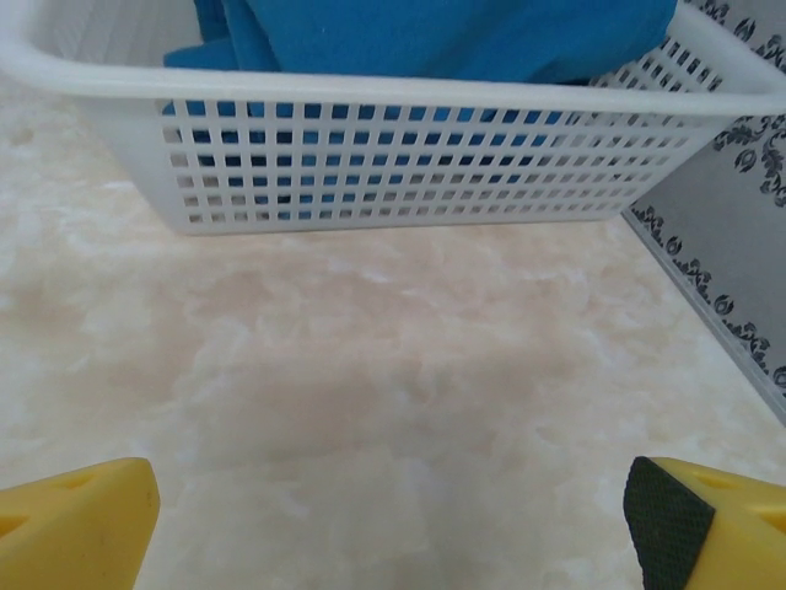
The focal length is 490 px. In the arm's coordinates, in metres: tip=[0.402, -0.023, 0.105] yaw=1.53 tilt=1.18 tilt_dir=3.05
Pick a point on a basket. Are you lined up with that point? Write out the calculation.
Basket: at (230, 153)
Going straight down, the gripper lands at: (359, 587)
Error right in the image ≈ -0.065 m
Error up in the image ≈ 0.142 m
Image right, in the arm's axes = (cos(yaw), sin(yaw)) = (cos(1.53), sin(1.53)) = (0.041, 0.999)
Image up, in the arm's axes = (-sin(yaw), cos(yaw)) = (-0.999, 0.041)
Move = error right * image right + error up * image up = -0.065 * (0.041, 0.999) + 0.142 * (-0.999, 0.041) = (-0.145, -0.059) m
Goal = tip + move = (0.402, -0.023) + (-0.145, -0.059) = (0.257, -0.082) m
Length of the move = sqrt((-0.145)^2 + (-0.059)^2) = 0.157 m
Lined up (within 0.02 m)? 0.157 >= 0.02, so no
